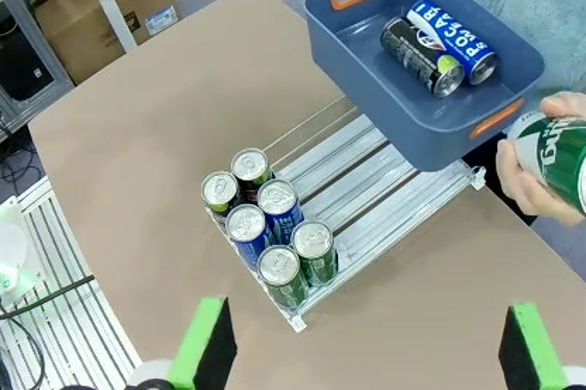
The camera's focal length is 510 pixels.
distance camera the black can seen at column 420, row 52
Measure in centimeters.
61.3

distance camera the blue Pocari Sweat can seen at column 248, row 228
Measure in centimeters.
62.7

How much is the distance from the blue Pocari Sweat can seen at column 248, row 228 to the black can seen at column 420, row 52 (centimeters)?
30.7

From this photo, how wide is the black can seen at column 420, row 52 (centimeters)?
5.2

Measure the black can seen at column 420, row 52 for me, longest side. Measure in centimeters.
12.4

